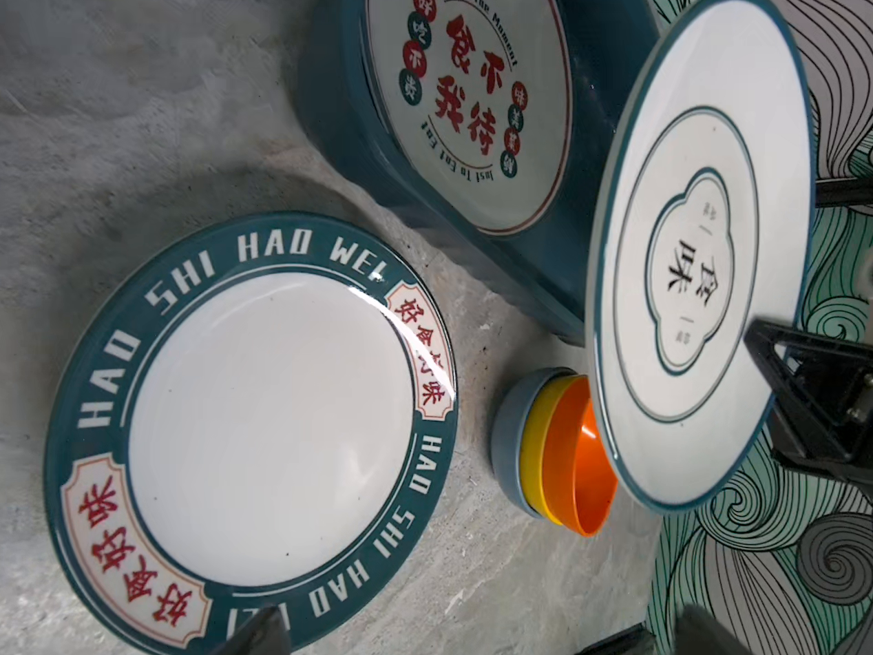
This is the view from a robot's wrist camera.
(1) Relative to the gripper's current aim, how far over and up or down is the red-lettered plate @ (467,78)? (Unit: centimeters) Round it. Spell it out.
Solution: Zero centimetres to the left / eleven centimetres up
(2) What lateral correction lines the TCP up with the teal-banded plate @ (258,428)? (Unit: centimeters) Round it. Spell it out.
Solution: Eleven centimetres to the left
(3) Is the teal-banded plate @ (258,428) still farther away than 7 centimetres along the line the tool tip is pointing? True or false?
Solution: True
